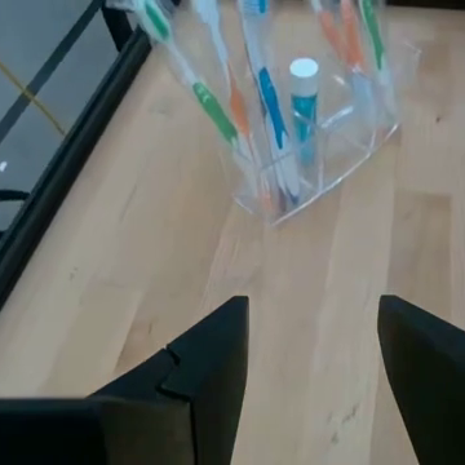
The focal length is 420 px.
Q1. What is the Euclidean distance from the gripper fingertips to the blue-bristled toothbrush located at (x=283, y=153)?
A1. The blue-bristled toothbrush located at (x=283, y=153) is 9.2 in away.

